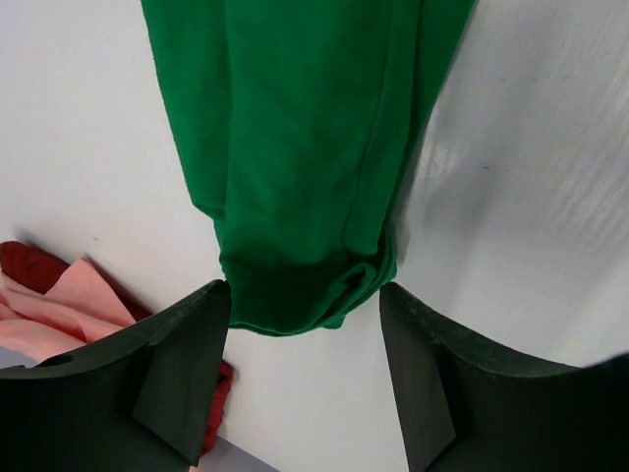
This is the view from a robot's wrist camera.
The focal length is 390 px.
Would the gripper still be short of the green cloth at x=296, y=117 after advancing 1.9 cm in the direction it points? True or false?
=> True.
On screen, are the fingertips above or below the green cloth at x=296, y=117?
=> Below.
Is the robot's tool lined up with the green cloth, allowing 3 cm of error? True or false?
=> False.
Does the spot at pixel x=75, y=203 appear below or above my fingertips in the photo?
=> Above.
